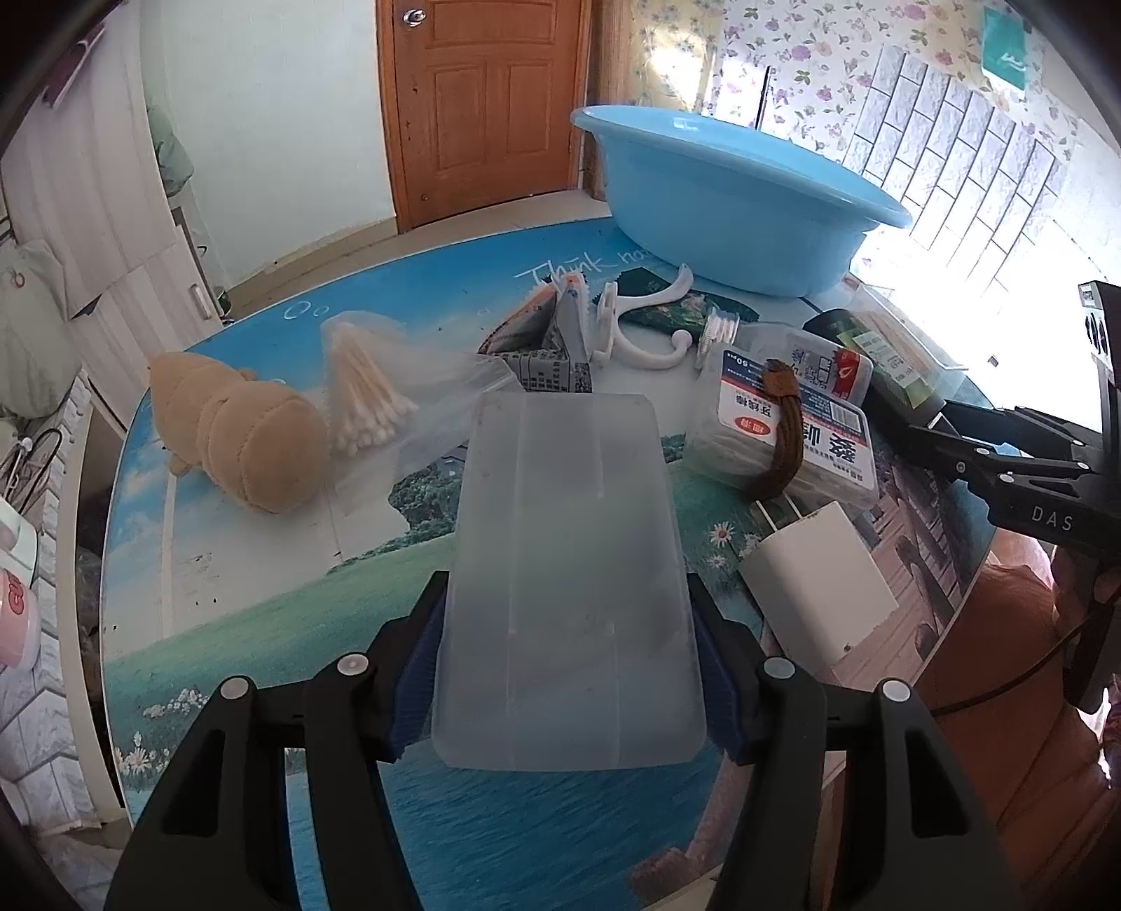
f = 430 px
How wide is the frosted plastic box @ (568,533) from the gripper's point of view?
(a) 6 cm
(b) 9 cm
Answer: a
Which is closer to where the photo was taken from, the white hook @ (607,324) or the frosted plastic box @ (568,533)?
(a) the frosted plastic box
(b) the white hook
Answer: a
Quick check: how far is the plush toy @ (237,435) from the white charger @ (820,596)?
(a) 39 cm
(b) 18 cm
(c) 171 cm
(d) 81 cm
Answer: b
